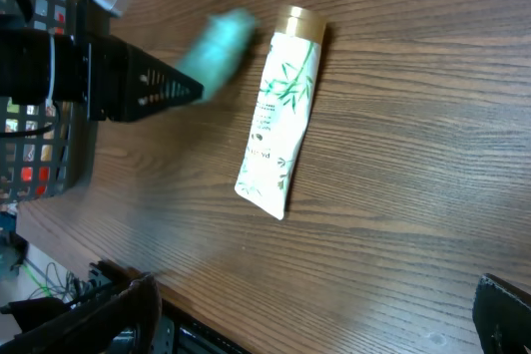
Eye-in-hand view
the tube @ (288, 80) lateral side vs the fingertips:
left
forward reach from fingertips to the tube @ (288, 80):
25.1cm
